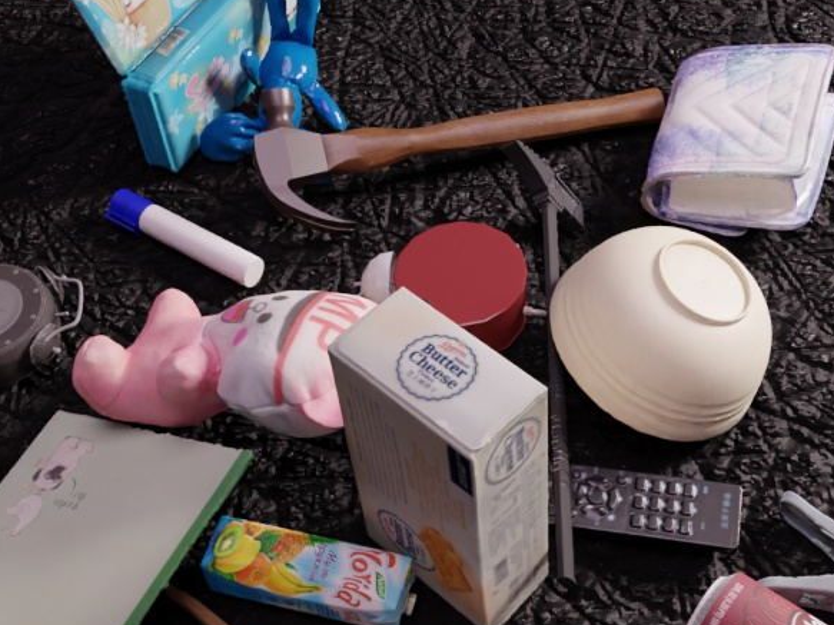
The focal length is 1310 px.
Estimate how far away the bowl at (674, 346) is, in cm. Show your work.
Edge pixels: (551, 333), (773, 333)
Actual span across the view ≈ 14.3 cm
Span in pixels = 773 − 551 = 222 px
Distance from the camera = focal length × actual span / span in pixels = 1310 × 14.3 / 222 = 84.4 cm
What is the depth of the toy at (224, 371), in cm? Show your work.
Edge pixels: (73, 364), (335, 380)
Actual span across the view ≈ 16.7 cm
Span in pixels = √((335 − 73)² + (380 − 364)²) = 262 px
Distance from the camera = focal length × actual span / span in pixels = 1310 × 16.7 / 262 = 83.5 cm
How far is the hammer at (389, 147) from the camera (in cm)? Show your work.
Edge pixels: (253, 157), (664, 113)
Actual span across the view ≈ 31.6 cm
Span in pixels = √((664 − 253)² + (157 − 113)²) = 413 px
Distance from the camera = focal length × actual span / span in pixels = 1310 × 31.6 / 413 = 100.2 cm
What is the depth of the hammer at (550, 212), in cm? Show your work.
Edge pixels: (519, 141), (573, 582)
Actual span across the view ≈ 29.1 cm
Span in pixels = √((573 − 519)² + (582 − 141)²) = 444 px
Distance from the camera = focal length × actual span / span in pixels = 1310 × 29.1 / 444 = 85.9 cm
